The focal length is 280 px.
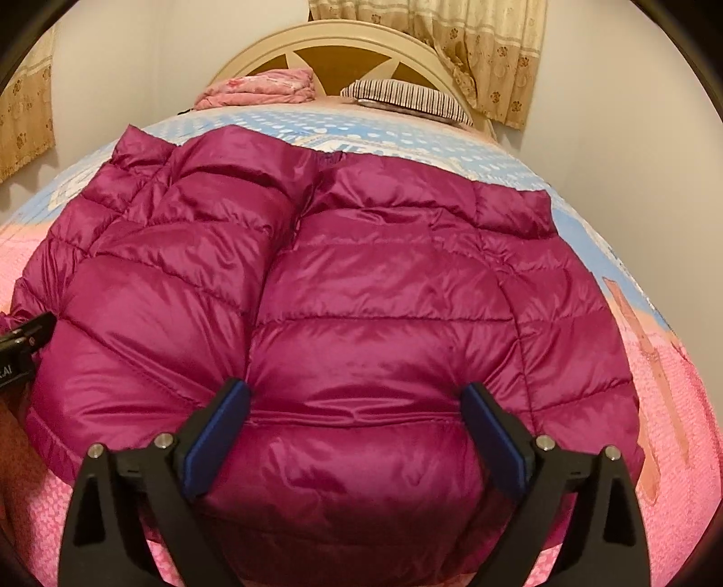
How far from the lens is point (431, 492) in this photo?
7.6 cm

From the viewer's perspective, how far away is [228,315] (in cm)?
10.7

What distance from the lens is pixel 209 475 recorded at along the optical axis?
0.064m

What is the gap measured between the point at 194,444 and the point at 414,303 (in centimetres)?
9.8

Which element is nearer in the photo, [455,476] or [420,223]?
[455,476]

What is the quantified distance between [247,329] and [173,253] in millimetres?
51

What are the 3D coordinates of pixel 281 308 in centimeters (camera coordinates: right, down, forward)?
(-3.0, 0.0, 11.5)

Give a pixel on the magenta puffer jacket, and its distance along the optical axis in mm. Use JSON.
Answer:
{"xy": [344, 289], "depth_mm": 117}

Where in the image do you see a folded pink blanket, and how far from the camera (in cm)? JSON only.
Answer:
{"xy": [262, 88], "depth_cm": 91.5}

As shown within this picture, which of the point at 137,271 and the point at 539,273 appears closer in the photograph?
the point at 137,271

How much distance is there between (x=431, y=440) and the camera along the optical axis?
3.44 inches

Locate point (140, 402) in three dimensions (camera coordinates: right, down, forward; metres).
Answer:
(-0.080, 0.036, 0.077)

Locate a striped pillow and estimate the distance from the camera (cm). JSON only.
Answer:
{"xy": [407, 97], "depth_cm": 101.4}

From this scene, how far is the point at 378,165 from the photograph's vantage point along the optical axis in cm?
16.8

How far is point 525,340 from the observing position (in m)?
0.113

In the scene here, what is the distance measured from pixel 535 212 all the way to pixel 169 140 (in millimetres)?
734

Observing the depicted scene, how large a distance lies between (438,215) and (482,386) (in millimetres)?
110

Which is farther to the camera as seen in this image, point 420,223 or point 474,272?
point 420,223

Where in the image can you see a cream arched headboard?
(362, 50)

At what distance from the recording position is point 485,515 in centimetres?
6.9

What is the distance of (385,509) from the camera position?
73mm
